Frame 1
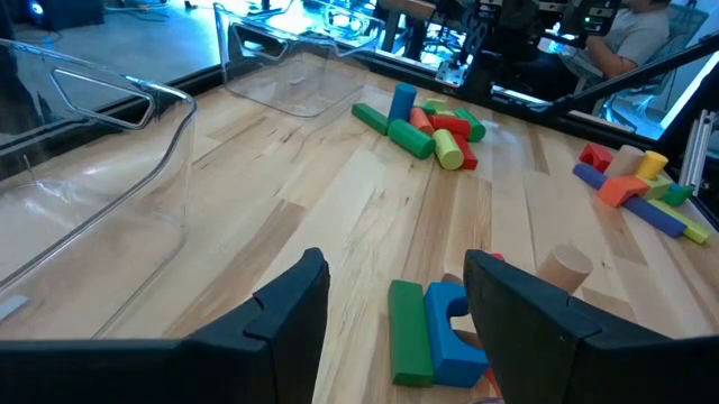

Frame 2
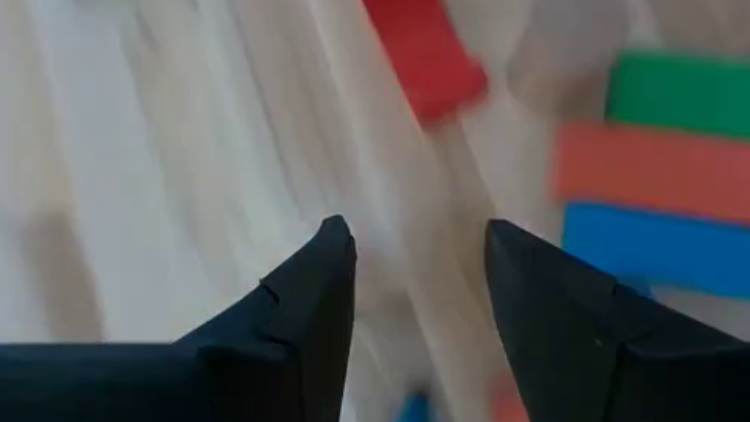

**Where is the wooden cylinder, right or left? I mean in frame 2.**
right

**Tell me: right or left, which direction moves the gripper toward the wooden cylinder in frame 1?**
right

